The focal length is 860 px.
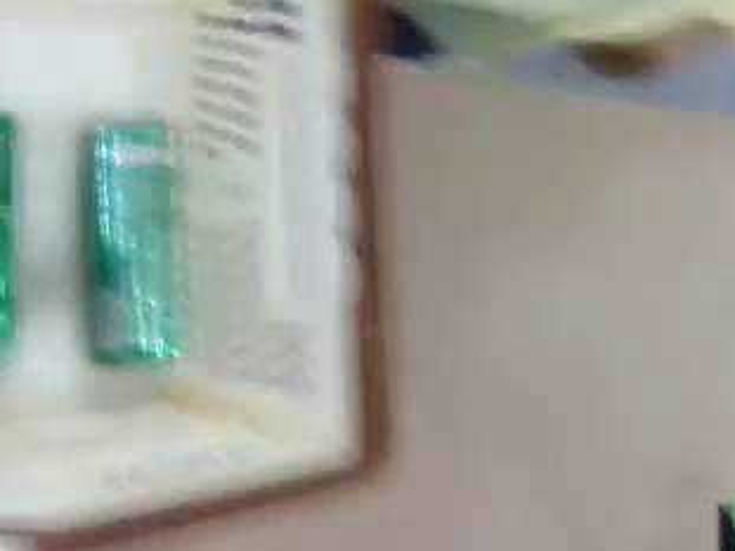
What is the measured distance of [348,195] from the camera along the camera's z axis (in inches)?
12.92

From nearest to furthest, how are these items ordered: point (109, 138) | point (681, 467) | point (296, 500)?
1. point (296, 500)
2. point (109, 138)
3. point (681, 467)

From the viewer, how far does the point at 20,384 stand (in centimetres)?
43.7

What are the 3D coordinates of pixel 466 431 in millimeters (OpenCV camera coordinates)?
(73, 116, 629)

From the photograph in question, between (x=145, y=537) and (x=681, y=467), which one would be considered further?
(x=681, y=467)

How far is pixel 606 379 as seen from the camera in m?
0.716

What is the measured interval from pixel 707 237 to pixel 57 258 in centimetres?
61.9

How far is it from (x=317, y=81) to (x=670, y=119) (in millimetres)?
531

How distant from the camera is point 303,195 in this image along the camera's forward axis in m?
0.357

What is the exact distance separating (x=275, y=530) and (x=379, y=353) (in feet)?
0.832

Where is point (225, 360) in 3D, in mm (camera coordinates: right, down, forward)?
(-72, 42, 425)

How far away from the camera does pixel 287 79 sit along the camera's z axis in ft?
1.198

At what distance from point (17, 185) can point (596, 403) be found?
499 mm

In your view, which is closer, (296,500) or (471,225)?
(296,500)

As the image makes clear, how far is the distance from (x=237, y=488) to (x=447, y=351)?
337 millimetres

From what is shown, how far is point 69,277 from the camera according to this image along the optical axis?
45.5 cm

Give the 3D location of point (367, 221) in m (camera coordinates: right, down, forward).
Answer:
(0.000, -0.021, 0.329)

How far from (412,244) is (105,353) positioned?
0.246 meters

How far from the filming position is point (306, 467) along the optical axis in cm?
31.4

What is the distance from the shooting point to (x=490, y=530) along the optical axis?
642 millimetres

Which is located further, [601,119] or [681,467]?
[681,467]

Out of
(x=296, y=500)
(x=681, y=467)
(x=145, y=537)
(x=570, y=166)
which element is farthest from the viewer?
(x=681, y=467)

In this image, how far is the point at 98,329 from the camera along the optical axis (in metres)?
0.433
